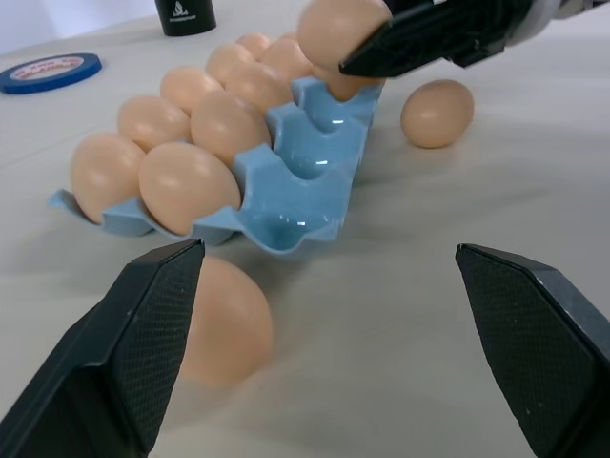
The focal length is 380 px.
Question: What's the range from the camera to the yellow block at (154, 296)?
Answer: I can't answer that: there isn't a yellow block in the photo.

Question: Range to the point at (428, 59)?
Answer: 19 cm

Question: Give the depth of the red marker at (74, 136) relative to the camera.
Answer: No red marker in view, so I can't say.

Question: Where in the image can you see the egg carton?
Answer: (315, 162)

